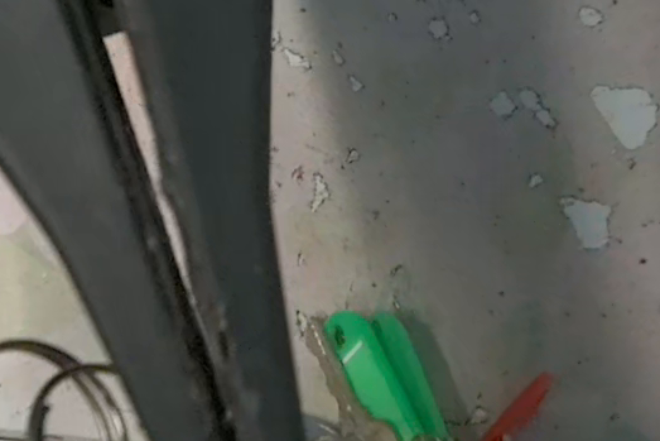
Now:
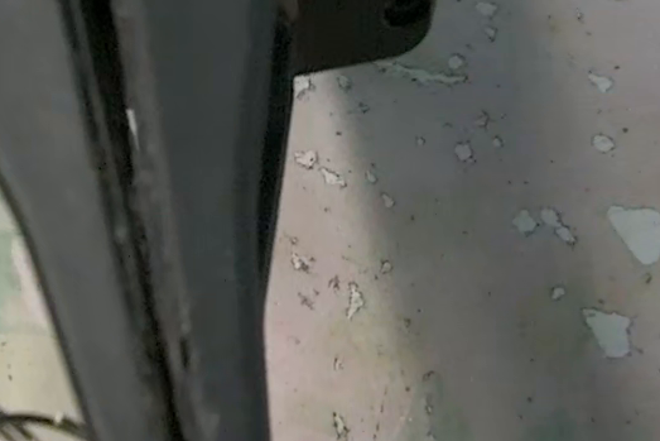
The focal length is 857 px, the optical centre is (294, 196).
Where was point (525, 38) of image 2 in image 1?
out of view
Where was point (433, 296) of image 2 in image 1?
[402, 185]
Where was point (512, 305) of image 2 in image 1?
[486, 193]
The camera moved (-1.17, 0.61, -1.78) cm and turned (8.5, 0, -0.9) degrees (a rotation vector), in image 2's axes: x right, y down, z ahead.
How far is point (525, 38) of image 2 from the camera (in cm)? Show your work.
Same point in image 1: out of view, so can't triangulate
Depth by eye ≈ 31.1 cm
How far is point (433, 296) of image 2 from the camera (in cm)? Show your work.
Same point in image 1: (402, 185)
Lens distortion: small, but non-square pixels can throw off triangulation
Depth by eye ≈ 27.2 cm
